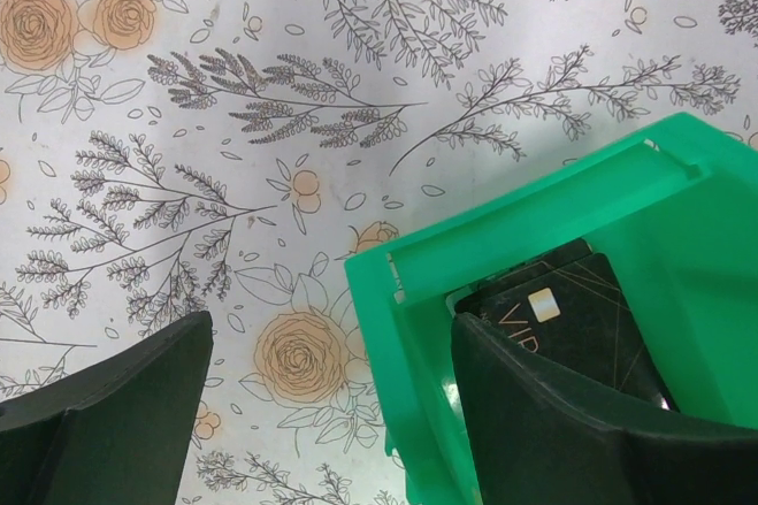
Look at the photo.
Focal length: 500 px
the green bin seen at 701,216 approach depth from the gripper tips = 2.7 cm
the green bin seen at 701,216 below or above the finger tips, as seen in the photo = Above
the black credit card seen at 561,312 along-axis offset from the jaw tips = 2.1 cm
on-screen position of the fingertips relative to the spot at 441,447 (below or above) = Above
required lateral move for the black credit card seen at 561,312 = Right
